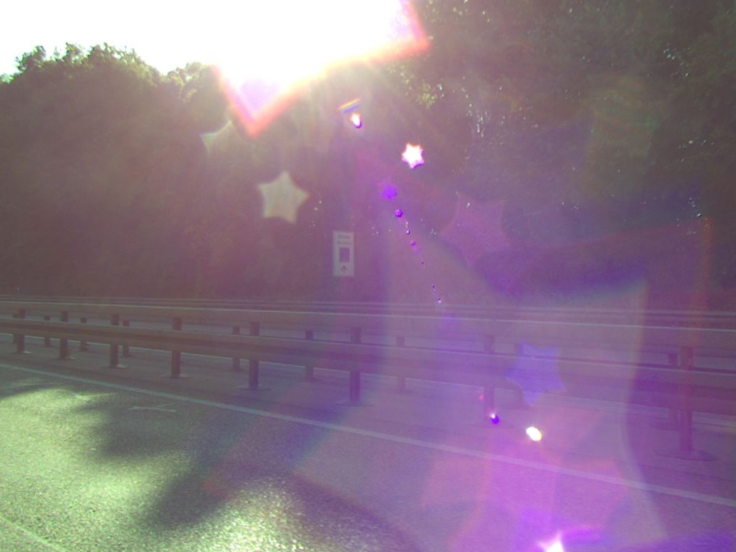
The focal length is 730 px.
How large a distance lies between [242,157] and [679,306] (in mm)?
23434

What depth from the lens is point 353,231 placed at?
33871 millimetres

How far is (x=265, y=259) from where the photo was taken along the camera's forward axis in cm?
3720

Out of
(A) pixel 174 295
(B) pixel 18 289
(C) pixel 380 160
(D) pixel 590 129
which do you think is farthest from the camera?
(B) pixel 18 289

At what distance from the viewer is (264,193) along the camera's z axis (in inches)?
1447

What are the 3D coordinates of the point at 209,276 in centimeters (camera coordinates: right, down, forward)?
(-833, 0, 3940)

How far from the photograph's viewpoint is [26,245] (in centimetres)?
5294

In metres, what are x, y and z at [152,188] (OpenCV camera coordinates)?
(-12.93, -5.12, 45.16)

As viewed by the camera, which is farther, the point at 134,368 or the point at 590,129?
the point at 590,129

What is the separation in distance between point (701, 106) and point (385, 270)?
1498 centimetres

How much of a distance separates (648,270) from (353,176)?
1530 cm

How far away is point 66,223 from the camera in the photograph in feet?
180

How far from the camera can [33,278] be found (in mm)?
56203

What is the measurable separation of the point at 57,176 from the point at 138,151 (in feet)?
16.4

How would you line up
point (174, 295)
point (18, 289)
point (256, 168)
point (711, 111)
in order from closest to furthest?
1. point (711, 111)
2. point (256, 168)
3. point (174, 295)
4. point (18, 289)

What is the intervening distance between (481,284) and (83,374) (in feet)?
59.0

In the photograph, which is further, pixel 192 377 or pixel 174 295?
pixel 174 295

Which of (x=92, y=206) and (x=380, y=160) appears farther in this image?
(x=92, y=206)

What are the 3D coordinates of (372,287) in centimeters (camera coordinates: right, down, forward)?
(24, 48, 3170)

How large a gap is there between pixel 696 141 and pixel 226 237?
2482cm

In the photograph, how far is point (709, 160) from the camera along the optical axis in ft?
65.4

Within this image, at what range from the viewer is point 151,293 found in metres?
44.5

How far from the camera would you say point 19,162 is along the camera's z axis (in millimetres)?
47109
